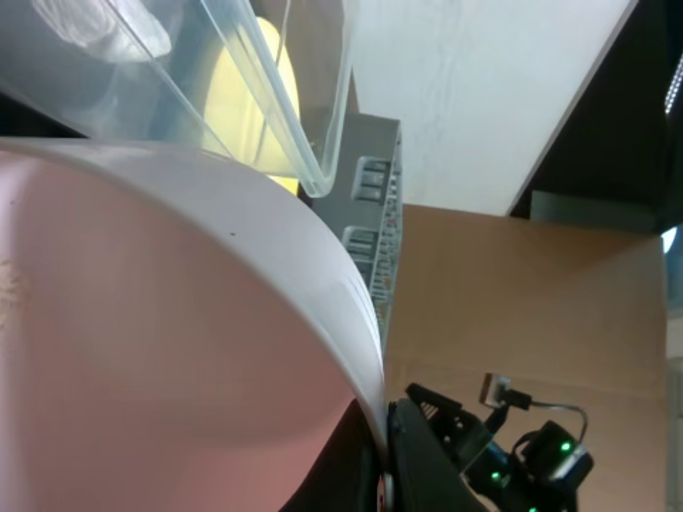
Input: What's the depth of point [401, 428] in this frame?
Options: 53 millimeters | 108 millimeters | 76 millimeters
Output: 76 millimeters
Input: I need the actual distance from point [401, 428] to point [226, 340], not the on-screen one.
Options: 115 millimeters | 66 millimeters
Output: 66 millimeters
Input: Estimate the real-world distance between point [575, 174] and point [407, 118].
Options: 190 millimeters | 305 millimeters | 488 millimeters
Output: 488 millimeters
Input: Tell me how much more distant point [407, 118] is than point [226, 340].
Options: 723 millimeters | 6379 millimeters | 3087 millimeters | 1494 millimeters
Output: 723 millimeters
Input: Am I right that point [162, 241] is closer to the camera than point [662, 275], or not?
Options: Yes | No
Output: Yes
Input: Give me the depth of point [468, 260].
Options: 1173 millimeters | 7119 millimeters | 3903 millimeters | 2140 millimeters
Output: 1173 millimeters
